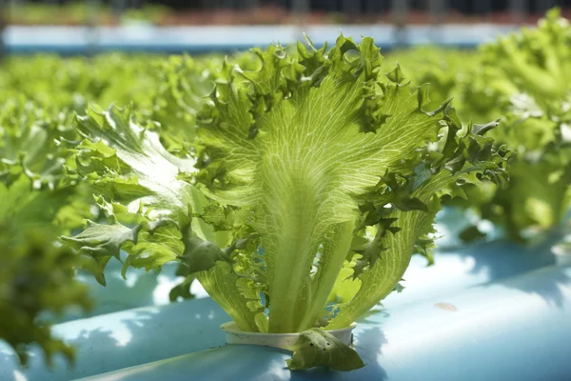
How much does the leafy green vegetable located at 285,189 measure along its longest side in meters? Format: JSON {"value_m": 0.200}
